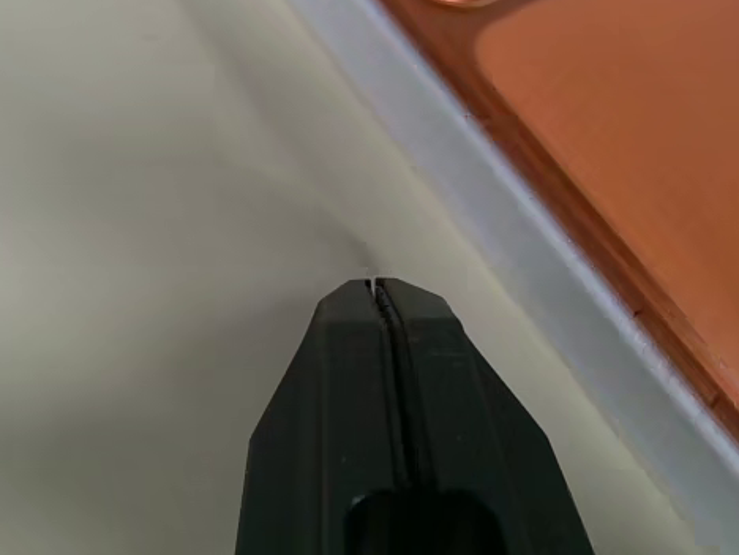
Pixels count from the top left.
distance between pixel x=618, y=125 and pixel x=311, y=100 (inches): 2.1
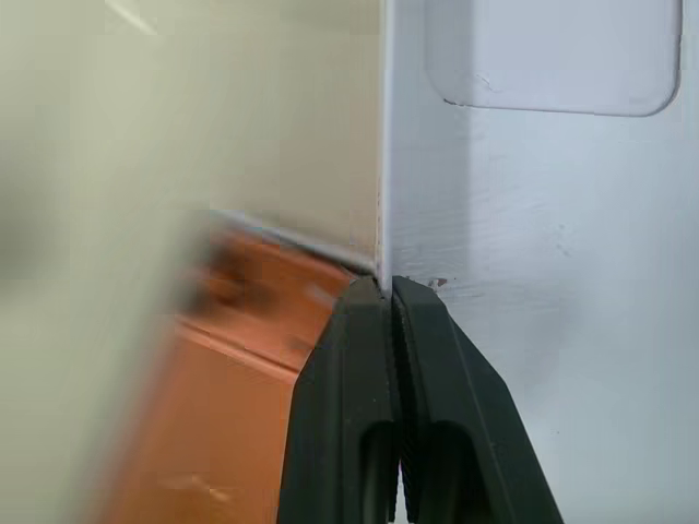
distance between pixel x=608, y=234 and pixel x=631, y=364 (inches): 1.3
